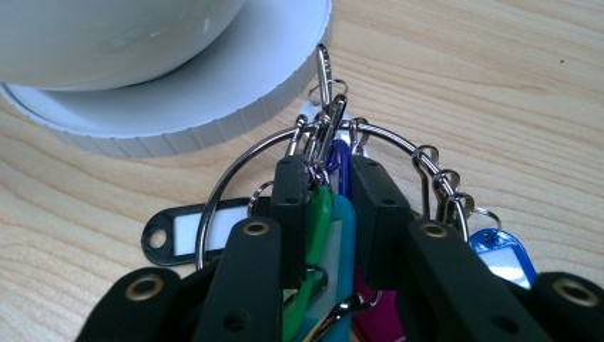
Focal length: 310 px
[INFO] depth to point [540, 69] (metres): 0.151
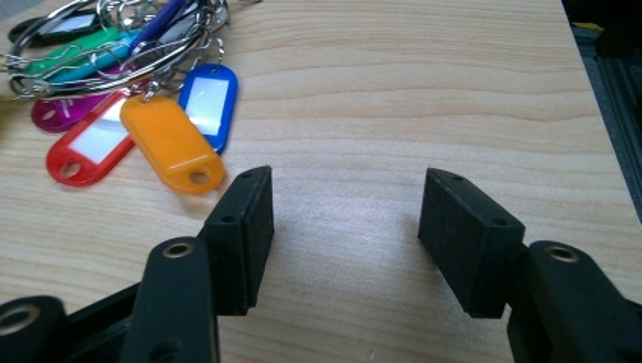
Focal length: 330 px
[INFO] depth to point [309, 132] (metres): 0.132
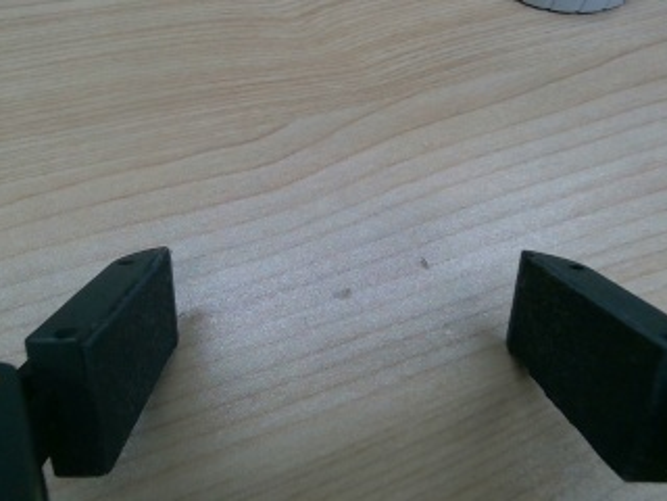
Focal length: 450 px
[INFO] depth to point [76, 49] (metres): 0.149
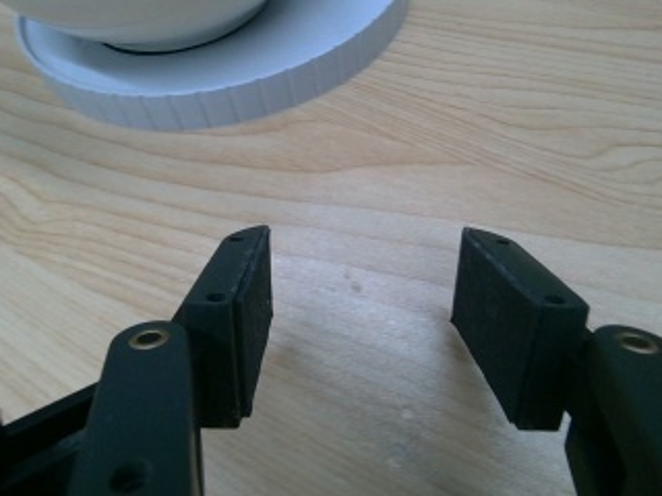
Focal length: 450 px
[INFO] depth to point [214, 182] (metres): 0.146
